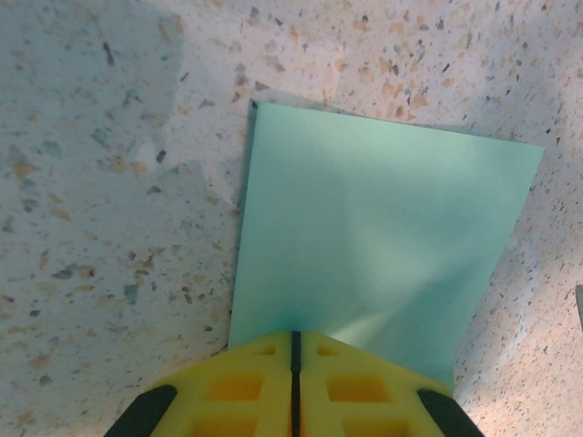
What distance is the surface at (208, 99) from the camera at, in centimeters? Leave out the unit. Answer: 6.3
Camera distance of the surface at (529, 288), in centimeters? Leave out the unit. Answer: 15.0
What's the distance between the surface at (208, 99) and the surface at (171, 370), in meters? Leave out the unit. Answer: 0.059
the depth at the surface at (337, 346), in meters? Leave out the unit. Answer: 0.079
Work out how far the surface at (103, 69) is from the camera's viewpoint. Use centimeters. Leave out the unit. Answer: 5.5
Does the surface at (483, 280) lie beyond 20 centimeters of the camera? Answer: No
